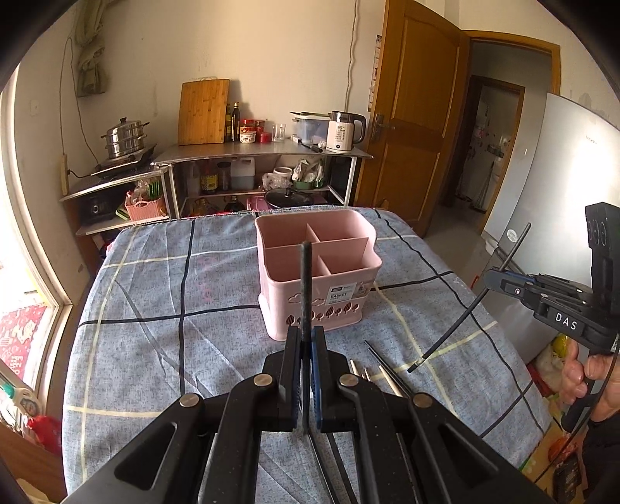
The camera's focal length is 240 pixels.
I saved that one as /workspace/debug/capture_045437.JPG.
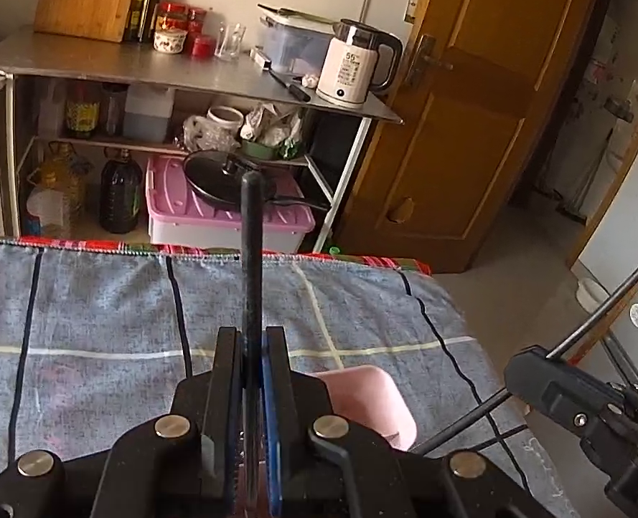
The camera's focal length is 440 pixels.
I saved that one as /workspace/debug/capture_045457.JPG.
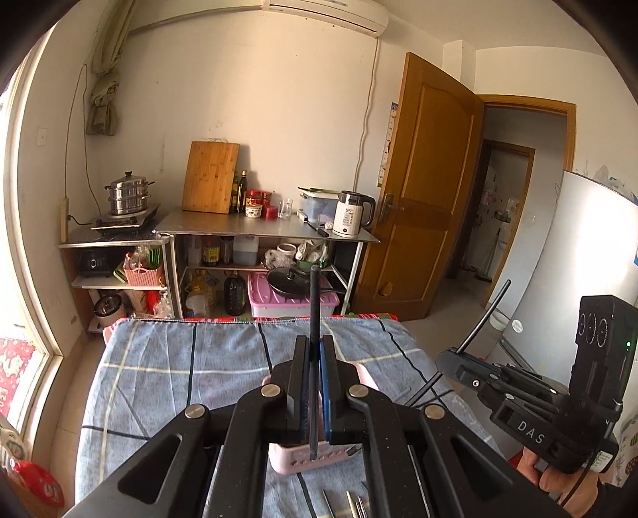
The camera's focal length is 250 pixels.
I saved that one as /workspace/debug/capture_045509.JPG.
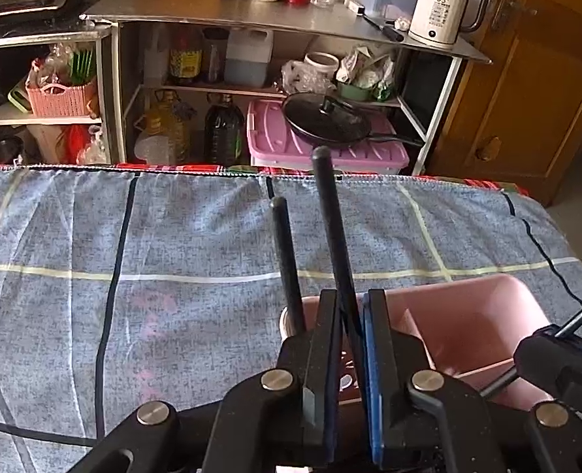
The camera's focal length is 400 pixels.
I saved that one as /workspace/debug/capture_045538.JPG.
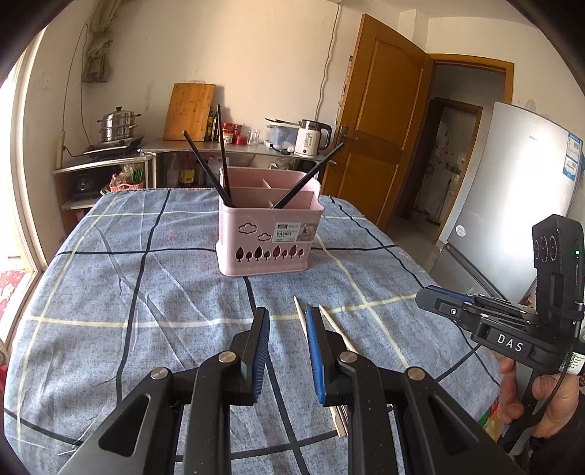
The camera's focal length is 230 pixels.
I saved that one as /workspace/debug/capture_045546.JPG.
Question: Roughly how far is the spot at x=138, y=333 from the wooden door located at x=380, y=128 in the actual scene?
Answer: 1.79 m

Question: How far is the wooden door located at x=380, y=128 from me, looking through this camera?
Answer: 1.38 m

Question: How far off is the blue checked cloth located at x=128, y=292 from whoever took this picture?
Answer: 0.25 m

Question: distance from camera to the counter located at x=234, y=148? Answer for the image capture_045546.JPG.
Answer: 1.23 m

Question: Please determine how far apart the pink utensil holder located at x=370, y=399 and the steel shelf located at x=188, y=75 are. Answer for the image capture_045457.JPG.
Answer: 1.03 m

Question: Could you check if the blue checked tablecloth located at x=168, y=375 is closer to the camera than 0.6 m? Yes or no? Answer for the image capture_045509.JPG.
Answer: Yes

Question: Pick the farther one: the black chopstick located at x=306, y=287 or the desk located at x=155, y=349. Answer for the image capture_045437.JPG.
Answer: The desk

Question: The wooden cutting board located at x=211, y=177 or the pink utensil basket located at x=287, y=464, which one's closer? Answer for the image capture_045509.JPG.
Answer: The pink utensil basket

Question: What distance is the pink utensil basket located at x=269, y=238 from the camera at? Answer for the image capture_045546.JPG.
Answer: 0.32 m

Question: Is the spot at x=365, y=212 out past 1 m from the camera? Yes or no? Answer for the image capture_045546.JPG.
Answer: Yes

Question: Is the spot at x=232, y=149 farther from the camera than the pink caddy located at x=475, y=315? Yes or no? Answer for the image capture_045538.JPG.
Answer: Yes

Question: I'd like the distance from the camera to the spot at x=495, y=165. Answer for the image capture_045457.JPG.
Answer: 1.72 m

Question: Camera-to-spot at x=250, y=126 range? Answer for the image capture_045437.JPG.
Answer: 1.27 m

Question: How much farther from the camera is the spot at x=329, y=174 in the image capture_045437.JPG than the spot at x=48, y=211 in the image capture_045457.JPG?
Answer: 0.36 m

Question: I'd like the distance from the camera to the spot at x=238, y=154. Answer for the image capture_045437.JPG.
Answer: 1.06 m

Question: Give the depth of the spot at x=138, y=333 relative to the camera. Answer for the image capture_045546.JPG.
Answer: 0.21 m

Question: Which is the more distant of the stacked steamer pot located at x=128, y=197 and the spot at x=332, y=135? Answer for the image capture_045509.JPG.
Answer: The spot at x=332, y=135

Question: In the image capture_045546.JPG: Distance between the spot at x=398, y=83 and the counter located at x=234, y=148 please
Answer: 1.33 m

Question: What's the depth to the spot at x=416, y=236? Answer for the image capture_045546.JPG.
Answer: 2.64 m

